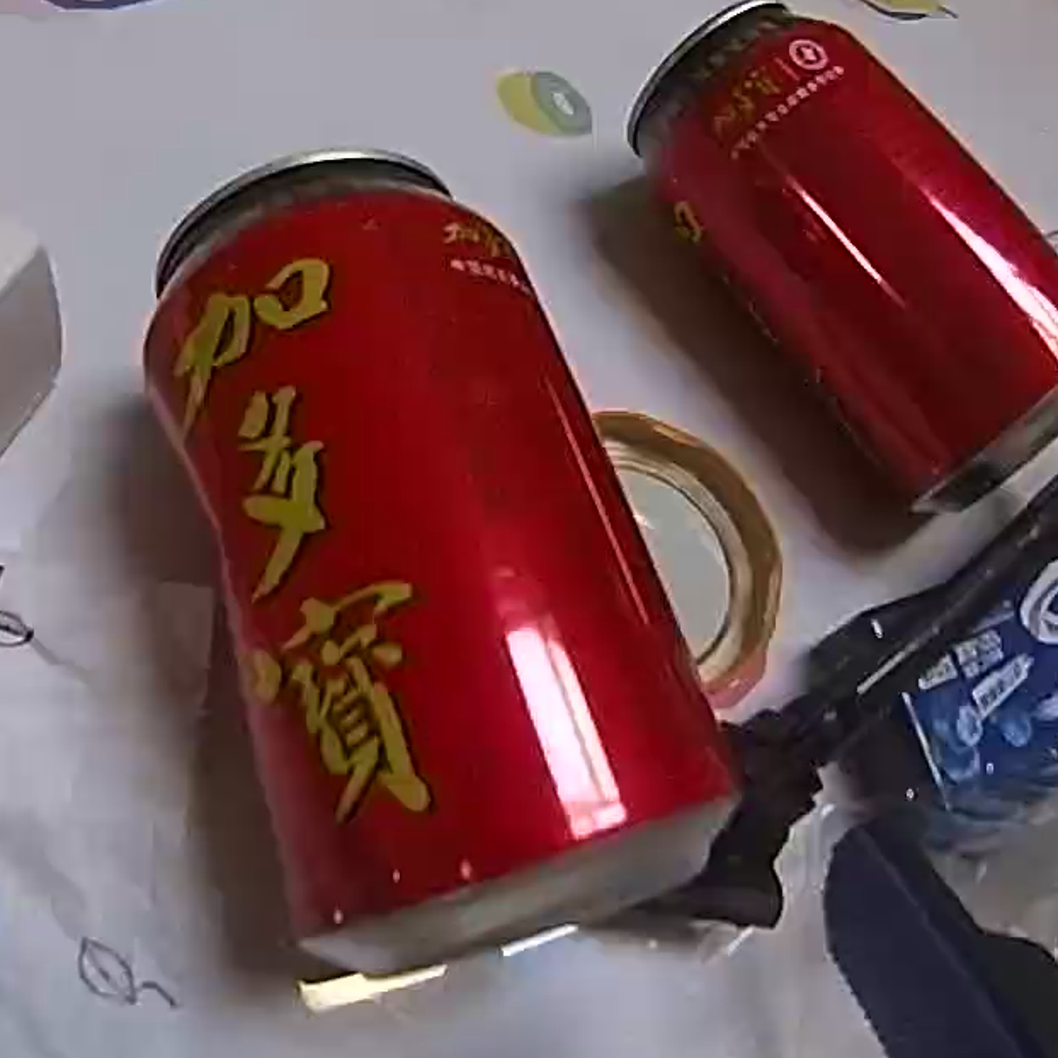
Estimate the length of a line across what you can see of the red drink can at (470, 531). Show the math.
Real size ≈ 5.3 cm
Edge pixels: (229, 598), (619, 491)
Apparent size = √((619 − 229)² + (598 − 491)²) = 404 px
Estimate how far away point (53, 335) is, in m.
0.176
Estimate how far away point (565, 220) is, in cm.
24.0
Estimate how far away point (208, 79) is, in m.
0.234
